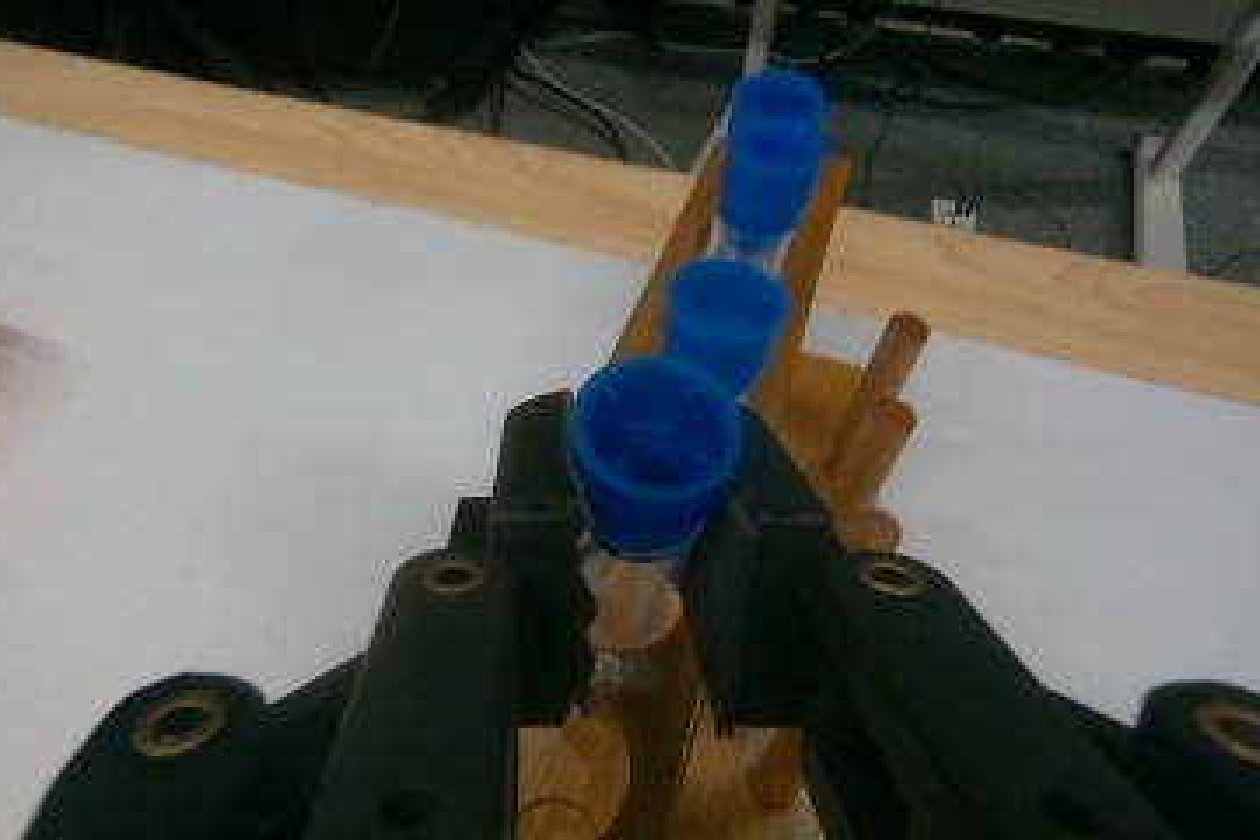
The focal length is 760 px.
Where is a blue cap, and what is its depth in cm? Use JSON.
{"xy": [659, 432], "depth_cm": 8.7}
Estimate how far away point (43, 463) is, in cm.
24.5
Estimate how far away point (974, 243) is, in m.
0.34
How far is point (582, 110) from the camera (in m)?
1.61
